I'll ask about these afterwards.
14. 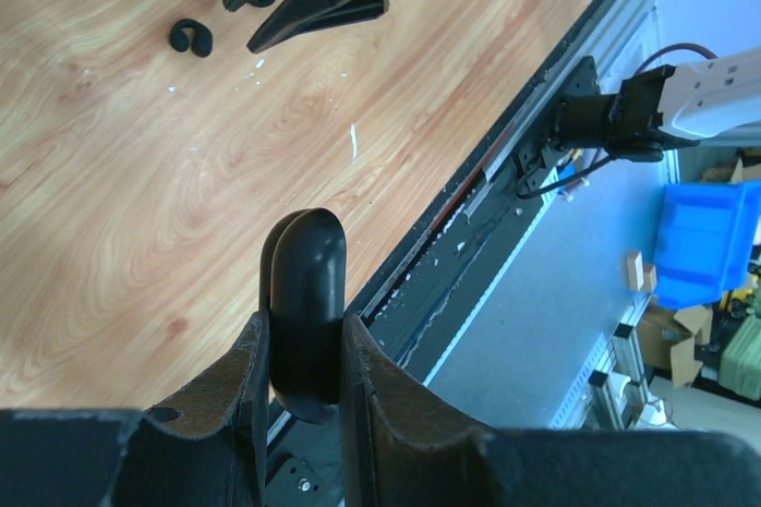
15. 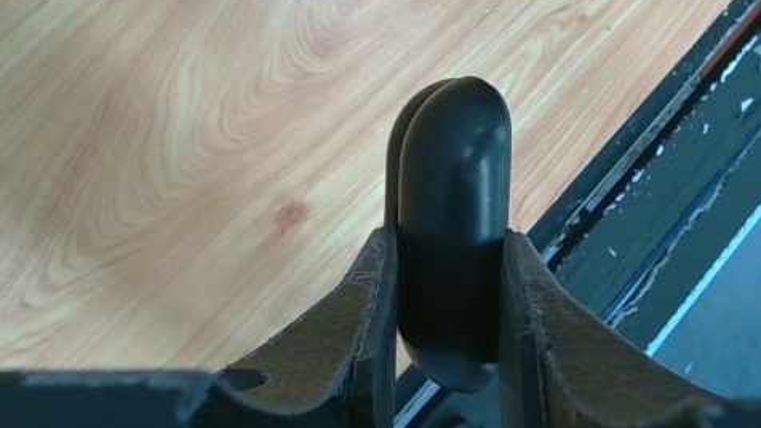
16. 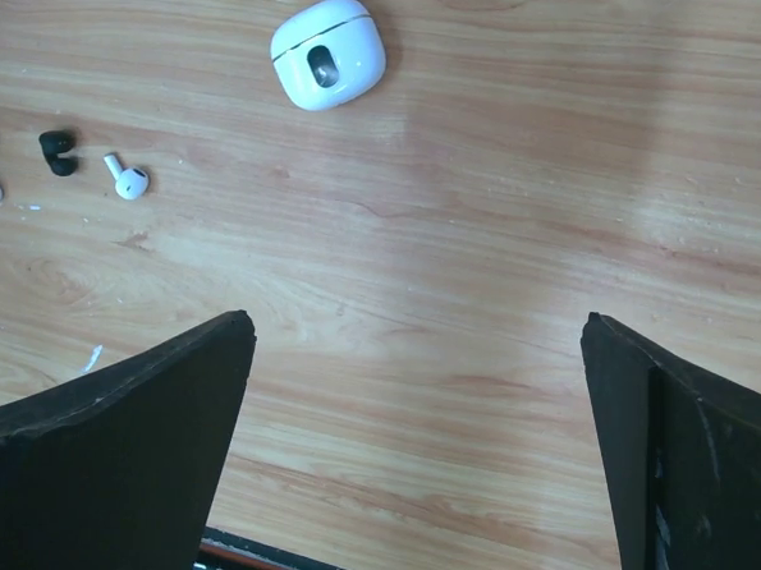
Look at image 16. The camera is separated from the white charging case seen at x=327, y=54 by twenty-six centimetres.
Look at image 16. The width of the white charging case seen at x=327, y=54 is five centimetres.
